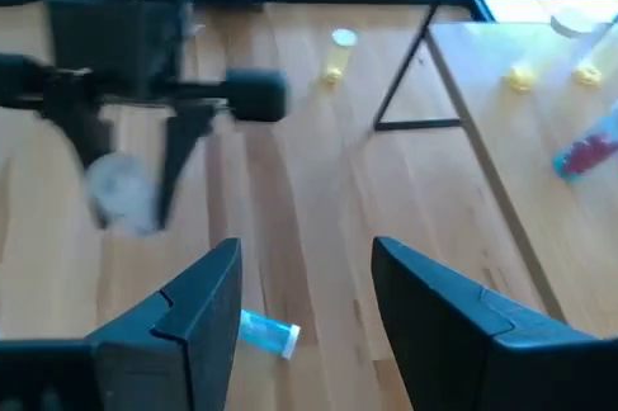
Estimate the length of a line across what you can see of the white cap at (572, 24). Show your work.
True span ~ 2.3 cm
Edge pixels: (557, 13), (585, 33)
Apparent span = sqrt((585 - 557)**2 + (33 - 13)**2) = 34 px
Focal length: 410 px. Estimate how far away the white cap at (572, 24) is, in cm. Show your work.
Distance = focal length * true span / apparent span = 410 * 2.3 / 34 = 27.7 cm
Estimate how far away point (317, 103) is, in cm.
48.6
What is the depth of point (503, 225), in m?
0.433
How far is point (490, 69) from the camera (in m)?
0.336
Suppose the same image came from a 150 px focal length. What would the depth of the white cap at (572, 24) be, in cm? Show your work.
Distance = focal length * true span / apparent span = 150 * 2.3 / 34 = 10.1 cm
